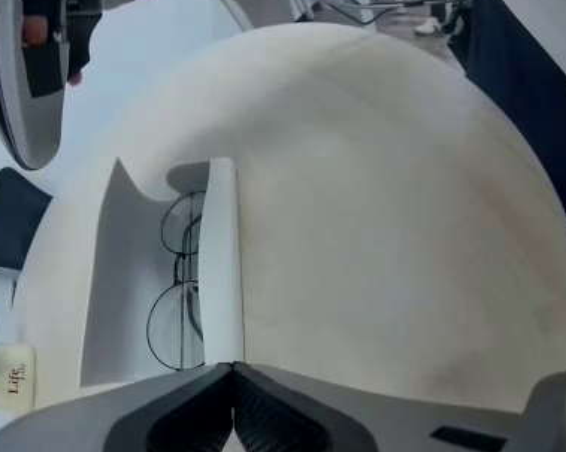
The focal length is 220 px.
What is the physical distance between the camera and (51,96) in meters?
0.06

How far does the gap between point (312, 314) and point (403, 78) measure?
0.616 ft

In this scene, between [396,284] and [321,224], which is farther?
[321,224]

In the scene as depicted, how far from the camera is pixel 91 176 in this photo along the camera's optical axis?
1.133 feet

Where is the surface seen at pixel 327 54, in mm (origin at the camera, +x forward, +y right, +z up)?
(212, 53, 175)

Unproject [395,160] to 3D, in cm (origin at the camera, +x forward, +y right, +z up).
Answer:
(13.5, 6.8, 4.0)

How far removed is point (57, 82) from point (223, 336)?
0.499 feet

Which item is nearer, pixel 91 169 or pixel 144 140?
pixel 144 140

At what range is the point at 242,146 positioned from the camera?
190 mm

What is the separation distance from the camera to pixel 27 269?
14.19 inches

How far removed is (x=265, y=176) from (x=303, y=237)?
0.192ft

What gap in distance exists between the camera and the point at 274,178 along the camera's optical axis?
16.1 cm

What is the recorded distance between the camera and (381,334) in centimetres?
9.7

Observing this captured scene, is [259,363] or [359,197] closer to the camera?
[259,363]

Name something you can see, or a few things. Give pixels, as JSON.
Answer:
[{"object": "glasses case", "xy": [114, 272]}]

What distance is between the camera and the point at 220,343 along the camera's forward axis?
0.367ft

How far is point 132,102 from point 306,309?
0.63 m

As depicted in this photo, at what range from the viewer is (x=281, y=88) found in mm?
209
